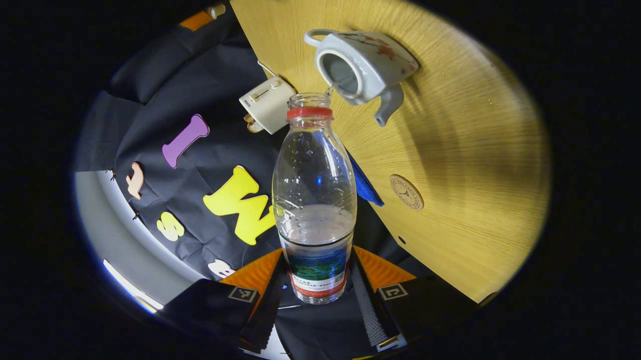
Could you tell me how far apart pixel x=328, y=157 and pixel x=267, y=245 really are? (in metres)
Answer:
0.685
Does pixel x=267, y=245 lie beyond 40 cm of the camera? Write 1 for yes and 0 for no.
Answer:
1
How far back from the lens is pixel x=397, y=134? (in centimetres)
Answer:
18.8
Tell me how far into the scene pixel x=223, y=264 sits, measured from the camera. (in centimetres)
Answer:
66.1
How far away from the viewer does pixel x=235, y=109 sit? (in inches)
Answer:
21.6
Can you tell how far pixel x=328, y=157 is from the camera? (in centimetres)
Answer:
9.6
